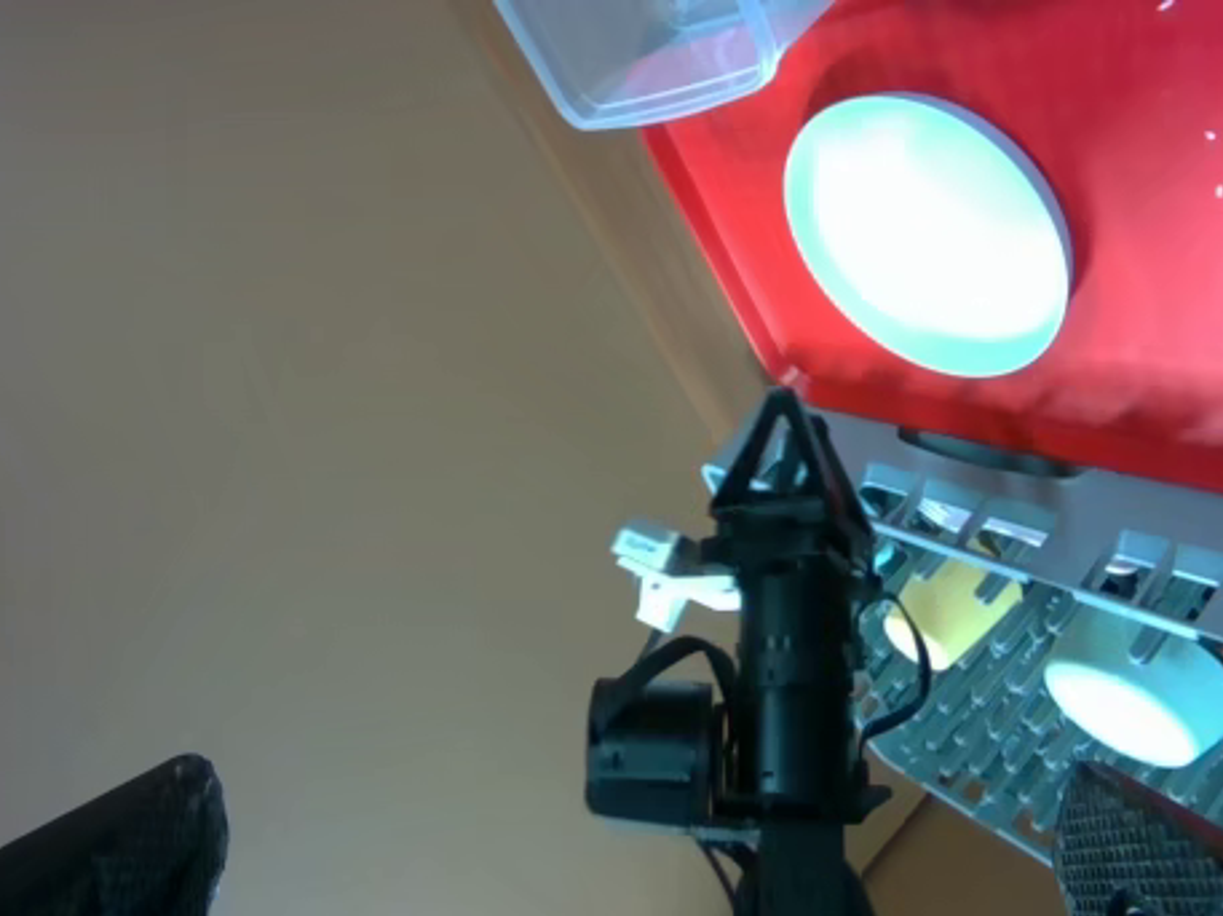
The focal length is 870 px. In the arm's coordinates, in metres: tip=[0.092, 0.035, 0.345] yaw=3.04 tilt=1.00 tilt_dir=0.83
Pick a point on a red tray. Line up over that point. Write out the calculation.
Red tray: pixel (1149, 92)
Where the gripper would land: above the image
Gap right in the image ~ -0.041 m
Gap up in the image ~ -0.170 m
Image right, in the arm's axes = (cos(yaw), sin(yaw)) = (cos(3.04), sin(3.04)) = (-0.995, 0.101)
Image up, in the arm's axes = (-sin(yaw), cos(yaw)) = (-0.101, -0.995)
Move = gap right * image right + gap up * image up = -0.041 * (-0.995, 0.101) + (-0.170) * (-0.101, -0.995) = (0.058, 0.165) m
New position = tip + move = (0.092, 0.035) + (0.058, 0.165) = (0.150, 0.200) m
Length of the move = sqrt(0.058**2 + 0.165**2) = 0.175 m
Lined up to begin with (within 0.02 m)? 0.175 >= 0.02, so no
